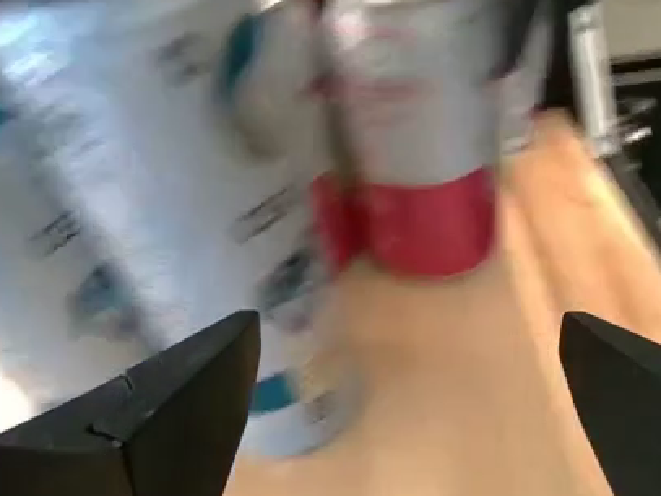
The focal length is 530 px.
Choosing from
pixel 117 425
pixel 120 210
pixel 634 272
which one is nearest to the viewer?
pixel 117 425

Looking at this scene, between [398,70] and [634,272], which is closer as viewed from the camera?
[398,70]

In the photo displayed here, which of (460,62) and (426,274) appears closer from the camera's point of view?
(460,62)

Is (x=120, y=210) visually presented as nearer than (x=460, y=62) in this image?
Yes

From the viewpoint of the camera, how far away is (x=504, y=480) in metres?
0.165

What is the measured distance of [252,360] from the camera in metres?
0.102

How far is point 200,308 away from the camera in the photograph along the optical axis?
12.6cm

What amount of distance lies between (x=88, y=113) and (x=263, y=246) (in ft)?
0.142

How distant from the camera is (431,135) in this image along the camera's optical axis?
18.0 cm

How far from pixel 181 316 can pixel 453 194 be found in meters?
0.113

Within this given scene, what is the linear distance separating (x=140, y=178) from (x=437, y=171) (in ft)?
0.380

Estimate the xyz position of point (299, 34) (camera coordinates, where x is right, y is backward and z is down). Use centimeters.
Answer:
(-1.0, -18.1, -7.3)

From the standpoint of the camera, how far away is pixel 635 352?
0.265 feet

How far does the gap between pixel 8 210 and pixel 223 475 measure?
77 mm

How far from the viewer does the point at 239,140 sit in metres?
0.105

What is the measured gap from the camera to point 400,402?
194 millimetres

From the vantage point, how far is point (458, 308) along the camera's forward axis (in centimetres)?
22.1

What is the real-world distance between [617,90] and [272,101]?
1.980 feet

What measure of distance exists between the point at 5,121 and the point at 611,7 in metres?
3.489

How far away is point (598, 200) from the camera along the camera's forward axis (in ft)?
1.526

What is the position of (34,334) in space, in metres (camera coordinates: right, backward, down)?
(-0.075, -0.139, 0.022)

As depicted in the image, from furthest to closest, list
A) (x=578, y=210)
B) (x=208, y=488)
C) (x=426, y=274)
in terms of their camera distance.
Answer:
(x=578, y=210)
(x=426, y=274)
(x=208, y=488)

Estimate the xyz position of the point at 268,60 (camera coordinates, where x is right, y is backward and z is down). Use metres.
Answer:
(-0.012, -0.105, -0.037)
